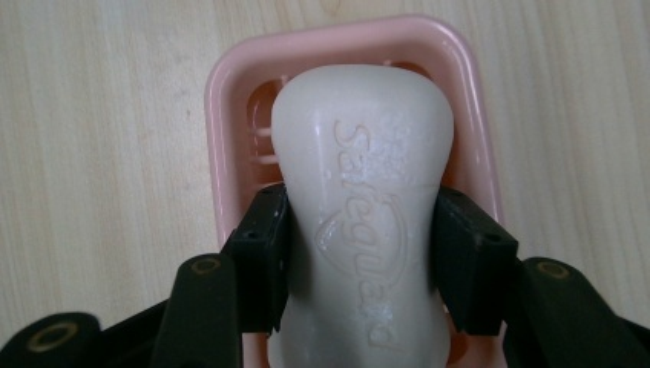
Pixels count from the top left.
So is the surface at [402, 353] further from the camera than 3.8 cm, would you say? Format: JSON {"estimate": true}
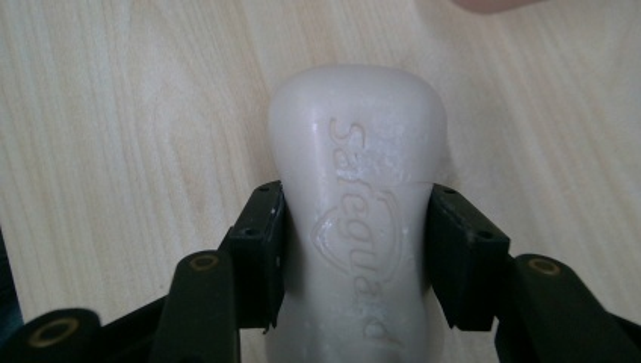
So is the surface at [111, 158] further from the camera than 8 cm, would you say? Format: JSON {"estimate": true}
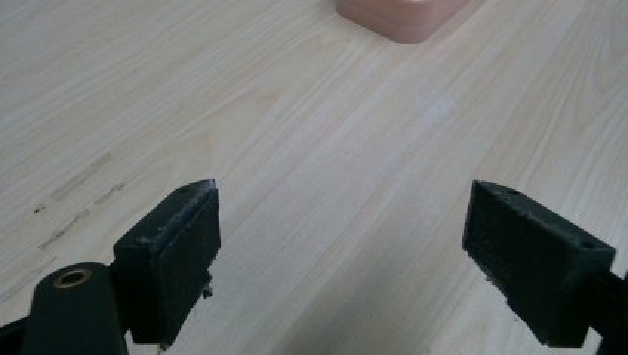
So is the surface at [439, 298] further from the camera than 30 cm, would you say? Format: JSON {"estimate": false}
